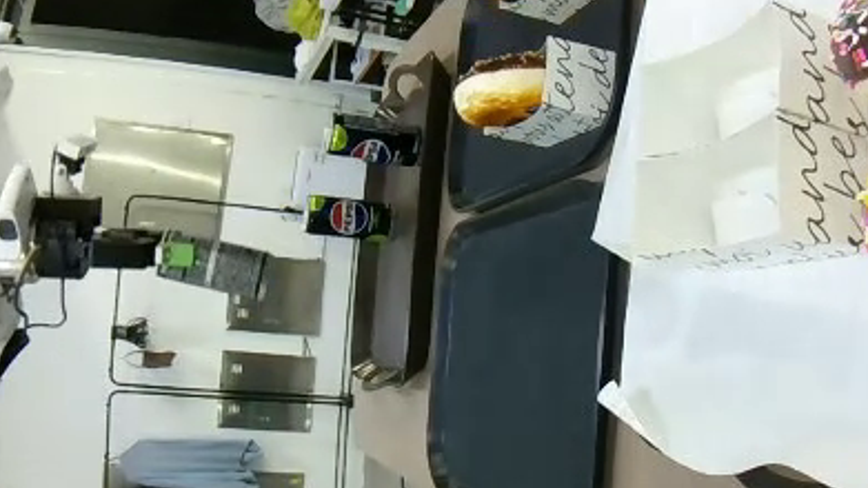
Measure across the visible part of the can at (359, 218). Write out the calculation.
True span ~ 10.9 cm
Opposite edges: (308, 214), (390, 221)
Apparent span = sqrt((390 - 308)**2 + (221 - 214)**2) = 82 px
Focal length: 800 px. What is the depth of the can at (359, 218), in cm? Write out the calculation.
Distance from the camera = focal length * true span / apparent span = 800 * 10.9 / 82 = 106.3 cm
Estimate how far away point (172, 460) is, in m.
3.717
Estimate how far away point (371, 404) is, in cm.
105.8
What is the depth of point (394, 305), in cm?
100.5
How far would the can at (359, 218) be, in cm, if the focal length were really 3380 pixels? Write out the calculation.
Distance from the camera = focal length * true span / apparent span = 3380 * 10.9 / 82 = 449.3 cm
